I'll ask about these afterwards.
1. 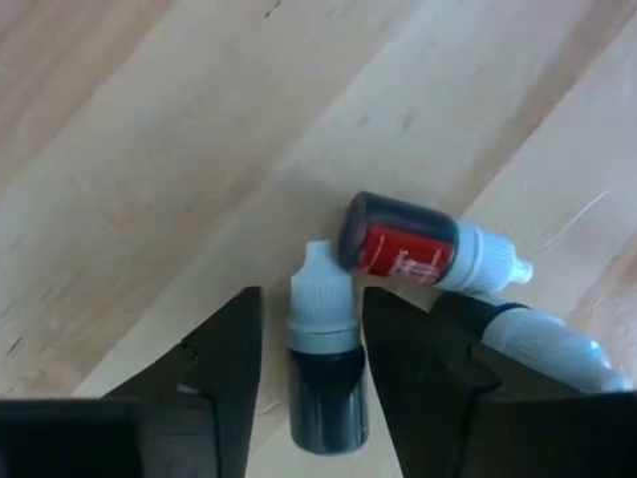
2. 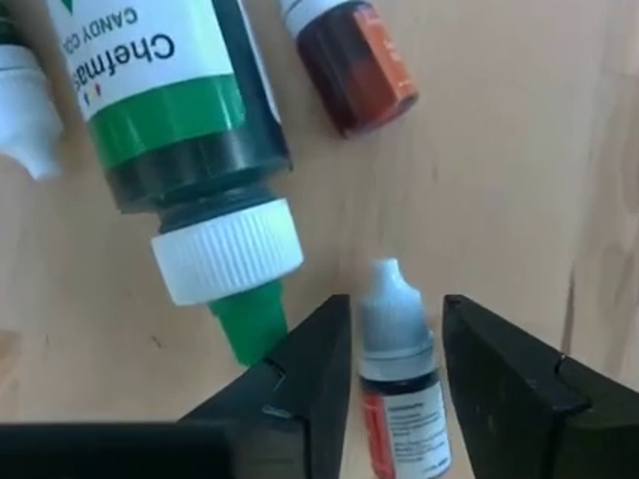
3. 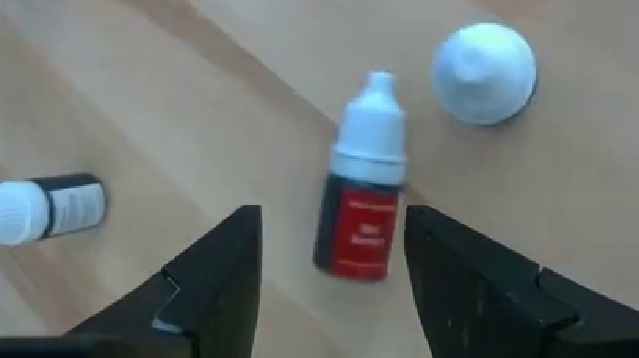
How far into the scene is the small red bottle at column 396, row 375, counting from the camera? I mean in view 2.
100 mm or so.

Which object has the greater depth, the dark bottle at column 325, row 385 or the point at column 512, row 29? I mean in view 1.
The more distant is the point at column 512, row 29.

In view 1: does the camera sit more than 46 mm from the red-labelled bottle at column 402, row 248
Yep

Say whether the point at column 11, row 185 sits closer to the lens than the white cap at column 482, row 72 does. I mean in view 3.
Nope

